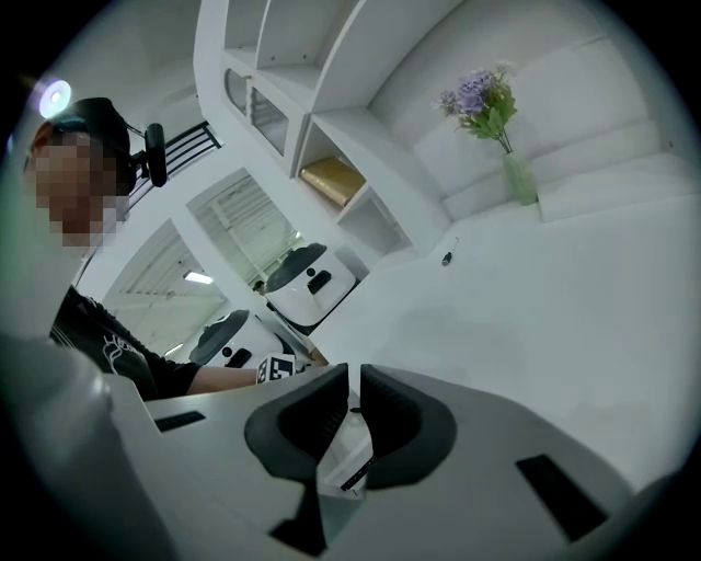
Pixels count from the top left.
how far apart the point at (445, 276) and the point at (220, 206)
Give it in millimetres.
2792 mm

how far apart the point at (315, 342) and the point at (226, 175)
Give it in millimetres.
2118 mm

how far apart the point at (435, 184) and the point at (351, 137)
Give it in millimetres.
328 mm

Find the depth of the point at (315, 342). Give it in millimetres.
502 mm

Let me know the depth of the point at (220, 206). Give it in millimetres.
1872 mm

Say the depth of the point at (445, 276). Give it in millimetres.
315 mm

